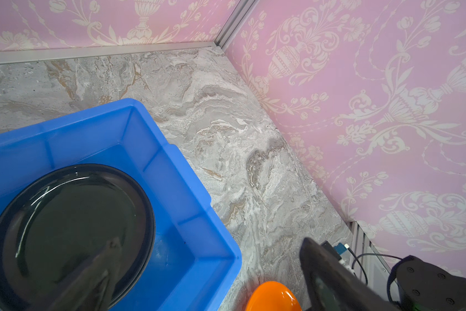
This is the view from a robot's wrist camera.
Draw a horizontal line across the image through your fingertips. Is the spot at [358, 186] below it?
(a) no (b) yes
(a)
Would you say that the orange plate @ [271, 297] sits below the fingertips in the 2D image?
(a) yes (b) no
(a)
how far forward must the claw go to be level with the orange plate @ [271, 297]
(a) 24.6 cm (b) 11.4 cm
(b)
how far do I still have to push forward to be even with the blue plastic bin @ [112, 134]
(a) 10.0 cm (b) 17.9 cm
(b)
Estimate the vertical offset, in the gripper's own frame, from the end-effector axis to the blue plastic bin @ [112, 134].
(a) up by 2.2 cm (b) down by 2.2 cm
(b)
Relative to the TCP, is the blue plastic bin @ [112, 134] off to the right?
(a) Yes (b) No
(b)
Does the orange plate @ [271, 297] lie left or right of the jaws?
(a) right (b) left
(a)
